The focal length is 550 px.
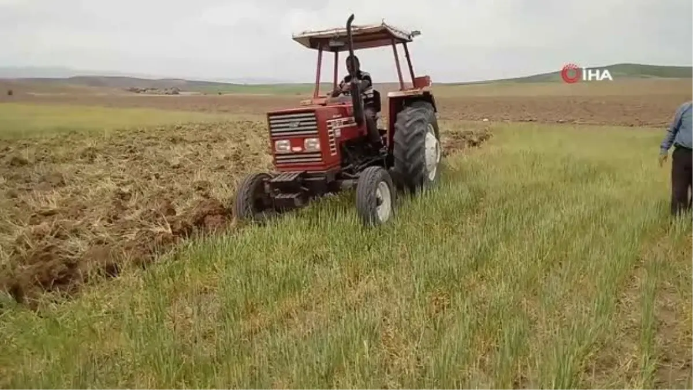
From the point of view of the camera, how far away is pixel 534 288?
3738mm

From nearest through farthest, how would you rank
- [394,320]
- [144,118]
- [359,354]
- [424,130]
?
1. [359,354]
2. [394,320]
3. [424,130]
4. [144,118]

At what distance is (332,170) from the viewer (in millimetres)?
5723

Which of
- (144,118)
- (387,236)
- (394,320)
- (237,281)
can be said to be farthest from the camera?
(144,118)

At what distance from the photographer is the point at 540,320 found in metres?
3.20

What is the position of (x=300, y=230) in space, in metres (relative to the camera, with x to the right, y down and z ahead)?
(-0.43, 0.33, 5.18)

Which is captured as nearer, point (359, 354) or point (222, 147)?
point (359, 354)

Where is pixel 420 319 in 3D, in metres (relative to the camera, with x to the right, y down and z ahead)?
(0.42, 0.71, 3.18)

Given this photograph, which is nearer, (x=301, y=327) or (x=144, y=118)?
(x=301, y=327)

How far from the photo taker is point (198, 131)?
16.6m

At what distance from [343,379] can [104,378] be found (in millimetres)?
1179

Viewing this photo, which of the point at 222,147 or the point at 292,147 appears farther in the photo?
the point at 222,147

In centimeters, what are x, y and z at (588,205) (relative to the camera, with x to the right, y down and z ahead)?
(259, 12, 592)

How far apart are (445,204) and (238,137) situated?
9.72 meters

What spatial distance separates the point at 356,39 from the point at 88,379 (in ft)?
17.2

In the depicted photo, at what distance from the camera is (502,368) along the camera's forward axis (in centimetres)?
260

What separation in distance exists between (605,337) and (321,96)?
4729 millimetres

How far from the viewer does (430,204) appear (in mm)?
5984

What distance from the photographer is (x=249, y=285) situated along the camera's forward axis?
382 cm

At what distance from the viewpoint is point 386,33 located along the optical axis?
654 centimetres

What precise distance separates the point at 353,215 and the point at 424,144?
1310 millimetres

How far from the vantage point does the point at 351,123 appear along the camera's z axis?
6.25 metres

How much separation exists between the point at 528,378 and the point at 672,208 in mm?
4005
